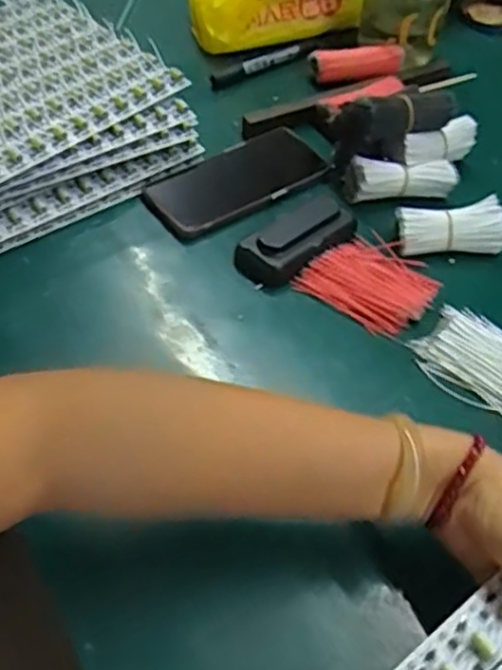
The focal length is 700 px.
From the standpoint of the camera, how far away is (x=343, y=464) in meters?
0.37

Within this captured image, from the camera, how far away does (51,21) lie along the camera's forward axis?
70.2 centimetres

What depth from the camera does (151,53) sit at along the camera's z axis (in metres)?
0.66

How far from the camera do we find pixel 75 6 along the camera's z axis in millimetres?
716

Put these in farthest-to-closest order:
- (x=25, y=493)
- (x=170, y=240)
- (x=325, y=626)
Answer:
(x=170, y=240) → (x=325, y=626) → (x=25, y=493)

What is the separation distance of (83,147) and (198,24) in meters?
0.24

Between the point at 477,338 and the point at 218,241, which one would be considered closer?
the point at 477,338

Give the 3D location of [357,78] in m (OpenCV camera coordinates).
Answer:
(0.109, -0.264, 0.724)

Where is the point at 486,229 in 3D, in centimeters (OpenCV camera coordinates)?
(19.0, -8.6, 57.3)

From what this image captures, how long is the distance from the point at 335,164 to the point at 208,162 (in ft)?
0.39

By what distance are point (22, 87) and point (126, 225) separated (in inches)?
6.42

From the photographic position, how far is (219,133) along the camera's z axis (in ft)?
2.21

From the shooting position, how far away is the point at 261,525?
1.510 feet

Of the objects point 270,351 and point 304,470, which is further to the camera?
point 270,351

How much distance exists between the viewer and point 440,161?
0.61 metres

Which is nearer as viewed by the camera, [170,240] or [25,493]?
[25,493]

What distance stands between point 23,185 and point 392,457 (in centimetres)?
37.4

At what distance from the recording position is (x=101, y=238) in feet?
1.92

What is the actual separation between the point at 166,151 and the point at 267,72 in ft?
0.61

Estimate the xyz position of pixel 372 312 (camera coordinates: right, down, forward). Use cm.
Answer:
(9.3, -1.7, 54.1)

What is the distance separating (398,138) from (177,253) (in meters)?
0.22

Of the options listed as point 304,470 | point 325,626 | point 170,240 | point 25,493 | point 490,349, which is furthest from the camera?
point 170,240

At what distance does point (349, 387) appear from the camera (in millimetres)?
502
